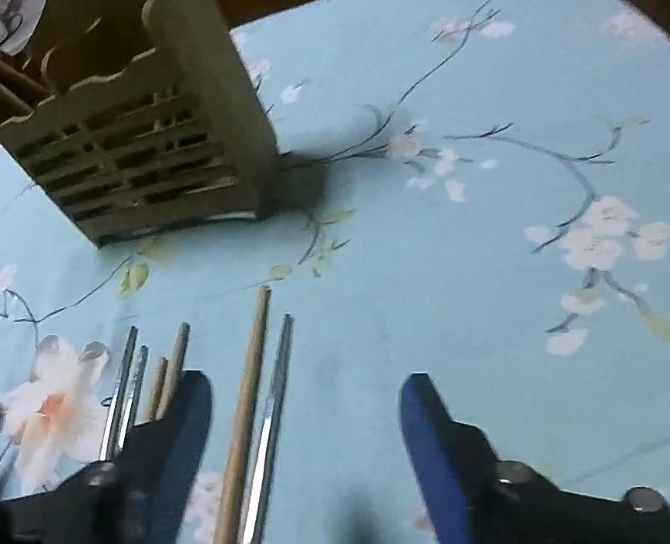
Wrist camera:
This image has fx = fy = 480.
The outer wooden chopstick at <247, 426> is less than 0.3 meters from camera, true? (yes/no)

yes

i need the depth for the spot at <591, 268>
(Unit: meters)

The camera is 0.186 meters from the spot at <591, 268>.

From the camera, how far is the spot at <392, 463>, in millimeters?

Roughly 166 millimeters.

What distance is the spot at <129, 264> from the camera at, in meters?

0.285 meters, roughly.

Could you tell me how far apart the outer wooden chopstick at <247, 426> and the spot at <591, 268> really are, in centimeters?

16.3 centimeters

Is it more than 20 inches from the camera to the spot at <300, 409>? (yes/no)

no

